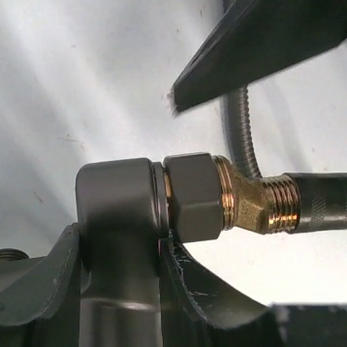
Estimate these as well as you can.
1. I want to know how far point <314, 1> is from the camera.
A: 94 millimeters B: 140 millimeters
B
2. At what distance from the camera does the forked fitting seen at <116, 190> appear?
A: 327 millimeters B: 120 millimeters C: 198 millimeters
B
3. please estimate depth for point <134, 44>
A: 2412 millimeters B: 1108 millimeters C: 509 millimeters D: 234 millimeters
D
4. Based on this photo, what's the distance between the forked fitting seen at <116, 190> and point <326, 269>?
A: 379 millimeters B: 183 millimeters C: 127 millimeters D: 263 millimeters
D
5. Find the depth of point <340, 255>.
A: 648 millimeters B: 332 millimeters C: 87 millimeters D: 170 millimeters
B
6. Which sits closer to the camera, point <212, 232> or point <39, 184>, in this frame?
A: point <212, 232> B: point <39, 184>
A
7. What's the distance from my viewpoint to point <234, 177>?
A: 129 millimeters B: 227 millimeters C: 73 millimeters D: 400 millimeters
A
